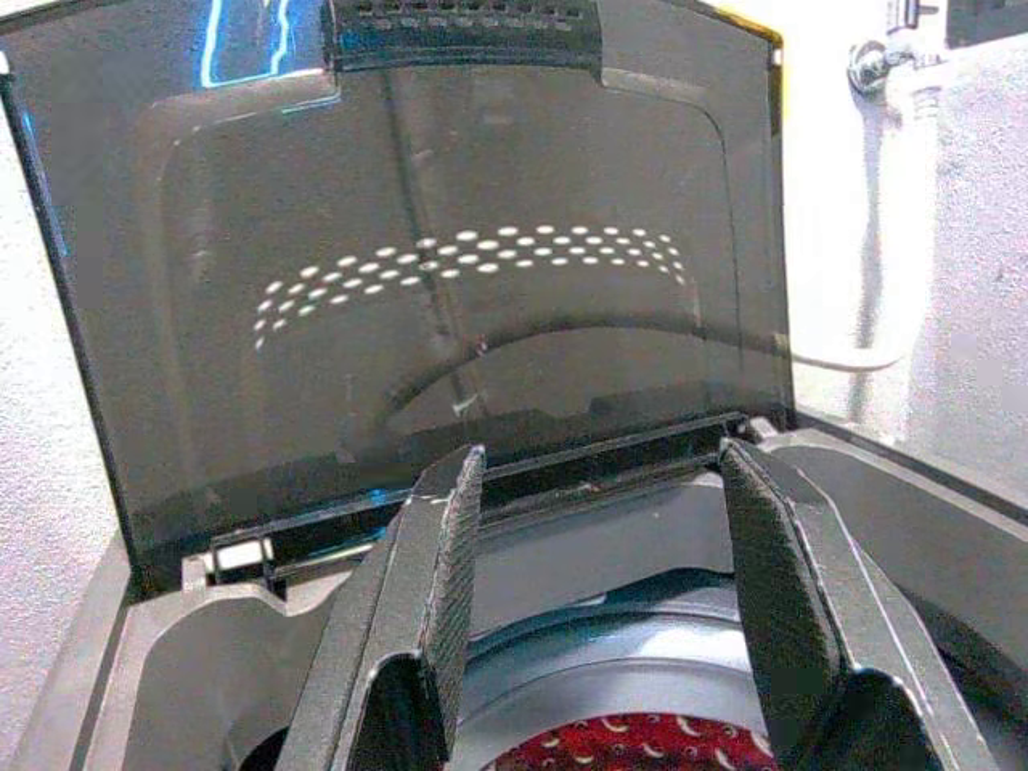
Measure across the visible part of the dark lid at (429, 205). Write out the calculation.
Real span ≈ 43.1 cm
Endpoints: (66, 296), (776, 120)
Span in the image = √((776 - 66)² + (296 - 120)²) = 731 px
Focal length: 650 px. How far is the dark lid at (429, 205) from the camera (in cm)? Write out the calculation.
Depth = focal length · real span / span in the image = 650 · 43.1 / 731 = 38.3 cm
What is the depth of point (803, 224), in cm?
63.9
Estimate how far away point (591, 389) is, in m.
0.427
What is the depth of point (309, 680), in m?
0.066
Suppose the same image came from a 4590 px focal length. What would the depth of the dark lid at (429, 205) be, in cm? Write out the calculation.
Depth = focal length · real span / span in the image = 4590 · 43.1 / 731 = 270.6 cm
